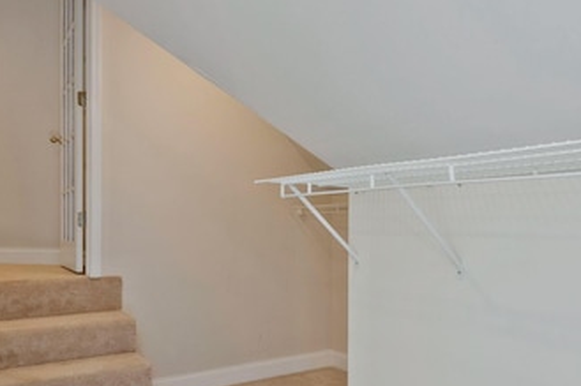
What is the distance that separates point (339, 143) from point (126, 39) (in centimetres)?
202

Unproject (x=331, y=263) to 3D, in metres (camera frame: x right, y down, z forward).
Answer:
(0.30, 0.50, 4.13)

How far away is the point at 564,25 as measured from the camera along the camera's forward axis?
966 millimetres

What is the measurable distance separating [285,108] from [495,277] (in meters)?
0.78

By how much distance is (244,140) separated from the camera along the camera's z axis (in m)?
3.80

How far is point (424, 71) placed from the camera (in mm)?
1271

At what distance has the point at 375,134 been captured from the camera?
1.62m

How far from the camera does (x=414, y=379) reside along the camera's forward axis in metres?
1.73

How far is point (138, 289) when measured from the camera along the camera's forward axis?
3.36 m

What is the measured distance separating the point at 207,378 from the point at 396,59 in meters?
2.77

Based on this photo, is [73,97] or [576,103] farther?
[73,97]

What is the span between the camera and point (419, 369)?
1708mm

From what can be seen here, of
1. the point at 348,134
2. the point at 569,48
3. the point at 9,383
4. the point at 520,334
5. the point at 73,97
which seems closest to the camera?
the point at 569,48

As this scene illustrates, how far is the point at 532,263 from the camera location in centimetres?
138

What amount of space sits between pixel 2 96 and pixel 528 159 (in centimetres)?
404

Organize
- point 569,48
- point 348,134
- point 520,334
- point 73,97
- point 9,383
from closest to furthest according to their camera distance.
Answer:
point 569,48
point 520,334
point 348,134
point 9,383
point 73,97

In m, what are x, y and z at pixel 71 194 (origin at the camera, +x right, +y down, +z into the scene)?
(-1.31, 0.02, 3.64)

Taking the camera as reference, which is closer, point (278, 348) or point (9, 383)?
point (9, 383)

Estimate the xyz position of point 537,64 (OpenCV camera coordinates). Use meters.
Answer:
(0.46, -0.24, 1.06)

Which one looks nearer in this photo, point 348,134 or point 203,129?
point 348,134

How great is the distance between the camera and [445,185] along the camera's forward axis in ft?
5.40

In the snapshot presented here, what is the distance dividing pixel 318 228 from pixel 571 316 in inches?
111

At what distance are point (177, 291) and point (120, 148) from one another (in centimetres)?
88
